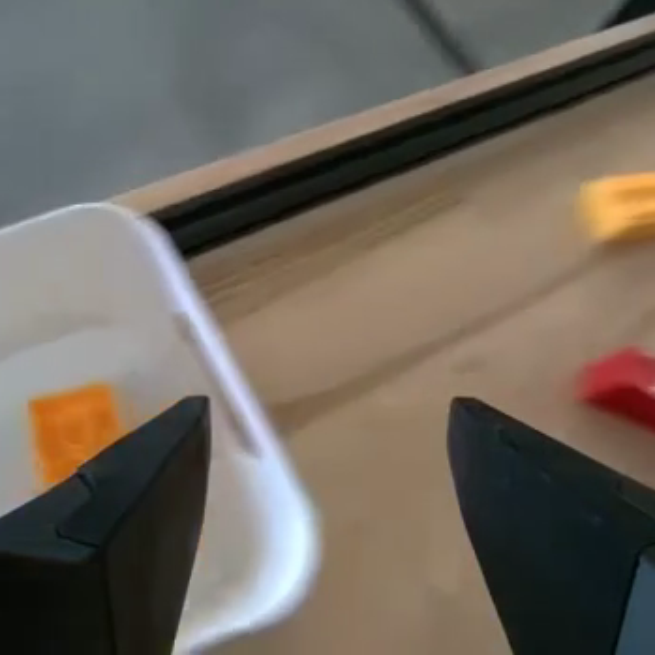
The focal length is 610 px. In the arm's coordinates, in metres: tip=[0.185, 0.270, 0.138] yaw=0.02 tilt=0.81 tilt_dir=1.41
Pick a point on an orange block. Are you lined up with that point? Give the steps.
Orange block: pixel (74, 413)
Where the gripper would land if lowered vertically: (267, 505)
Offset right in the image: about -0.066 m
Offset up in the image: about 0.037 m
Image right, in the arm's axes = (cos(yaw), sin(yaw)) = (cos(0.02), sin(0.02)) = (1.000, 0.020)
Image up, in the arm's axes = (-sin(yaw), cos(yaw)) = (-0.020, 1.000)
Move = offset right * image right + offset up * image up = -0.066 * (1.000, 0.020) + 0.037 * (-0.020, 1.000) = (-0.067, 0.036) m
Goal = tip + move = (0.185, 0.270) + (-0.067, 0.036) = (0.118, 0.306) m
Length of the move = sqrt((-0.067)^2 + 0.036^2) = 0.076 m
Lined up (within 0.02 m)? 0.076 >= 0.02, so no
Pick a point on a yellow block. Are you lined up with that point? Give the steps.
Yellow block: pixel (637, 205)
Where the gripper would land if lowered vertically: (267, 505)
Offset right in the image: about 0.208 m
Offset up in the image: about 0.169 m
Image right, in the arm's axes = (cos(yaw), sin(yaw)) = (cos(0.02), sin(0.02)) = (1.000, 0.020)
Image up, in the arm's axes = (-sin(yaw), cos(yaw)) = (-0.020, 1.000)
Move = offset right * image right + offset up * image up = 0.208 * (1.000, 0.020) + 0.169 * (-0.020, 1.000) = (0.205, 0.173) m
Goal = tip + move = (0.185, 0.270) + (0.205, 0.173) = (0.390, 0.443) m
Length of the move = sqrt(0.205^2 + 0.173^2) = 0.268 m
Lined up (within 0.02 m)? 0.268 >= 0.02, so no
